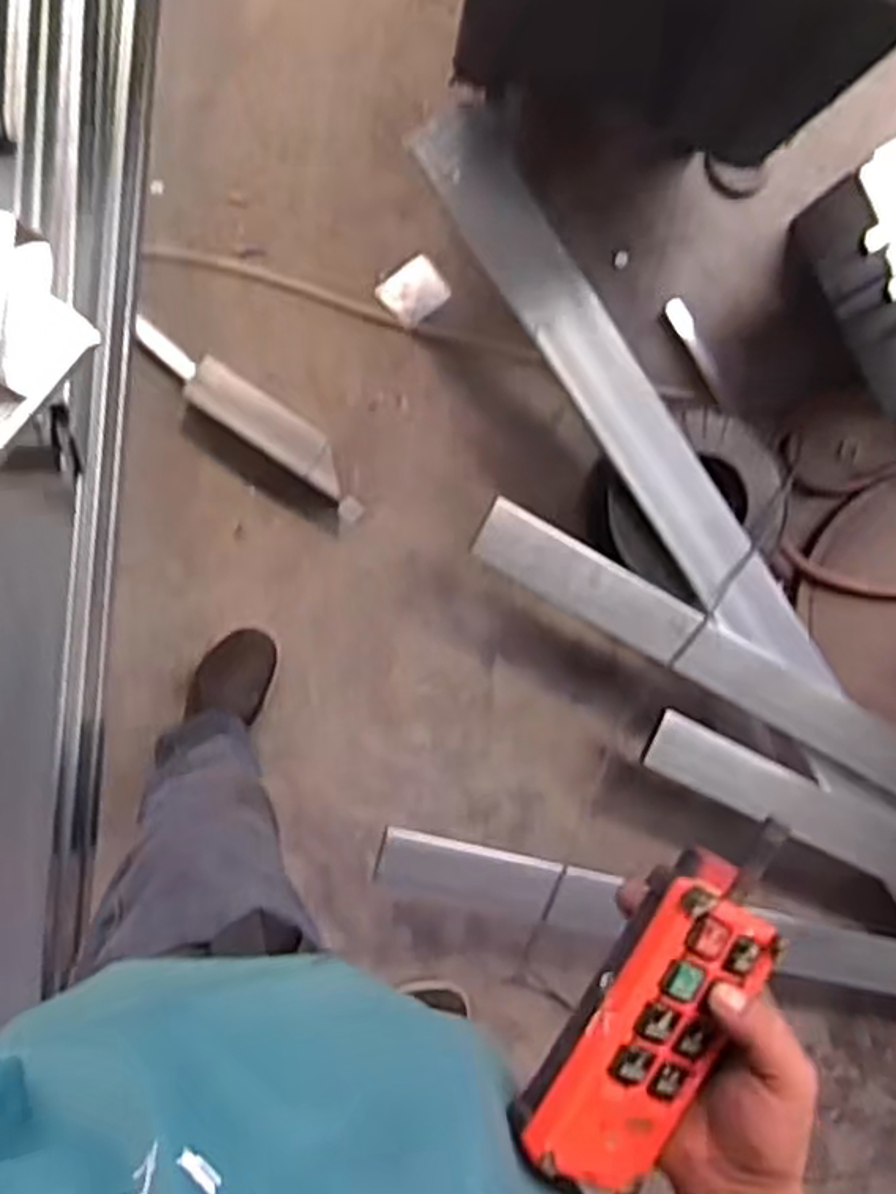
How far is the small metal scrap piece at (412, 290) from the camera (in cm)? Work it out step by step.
Opposite edges: (388, 312), (439, 271)
Physical span ≈ 9.1 cm
Span in pixels = √((439 − 388)² + (312 − 271)²) = 65 px
Focal length ≈ 990 px
Depth = focal length × physical span ÷ span in pixels = 990 × 9.1 ÷ 65 = 138.6 cm
